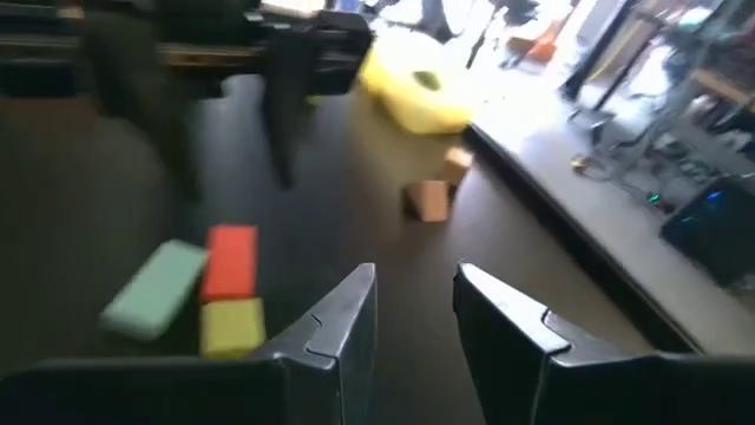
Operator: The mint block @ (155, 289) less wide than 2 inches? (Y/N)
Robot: Y
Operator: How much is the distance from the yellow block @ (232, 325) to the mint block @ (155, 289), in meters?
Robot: 0.059 meters
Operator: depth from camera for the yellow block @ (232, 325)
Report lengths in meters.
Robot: 0.222 meters
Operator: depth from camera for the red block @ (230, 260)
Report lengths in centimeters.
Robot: 26.8 centimeters
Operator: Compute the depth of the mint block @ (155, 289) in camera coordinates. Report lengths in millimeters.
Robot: 236 millimeters
